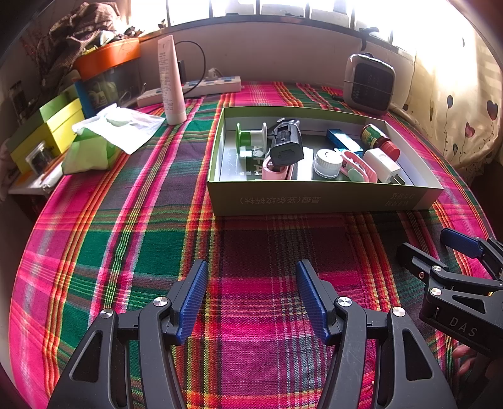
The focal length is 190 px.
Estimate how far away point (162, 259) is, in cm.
12.9
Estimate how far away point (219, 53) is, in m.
0.420
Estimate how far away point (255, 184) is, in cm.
12.5
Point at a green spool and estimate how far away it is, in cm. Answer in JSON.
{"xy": [246, 137], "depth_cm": 18.5}
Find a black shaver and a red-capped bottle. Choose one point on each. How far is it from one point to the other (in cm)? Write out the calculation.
Black shaver: at (284, 146), depth ~ 14.3 cm
Red-capped bottle: at (379, 140), depth ~ 19.1 cm
Gap in the image plane ~ 14.0 cm
Depth gap = 19.1 - 14.3 = 4.8 cm
Straight-line distance = sqrt(gap in the image plane**2 + depth gap**2) = sqrt(14.0**2 + 4.8**2) = 14.8 cm
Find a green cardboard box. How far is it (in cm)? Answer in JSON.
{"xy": [314, 200], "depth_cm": 13.8}
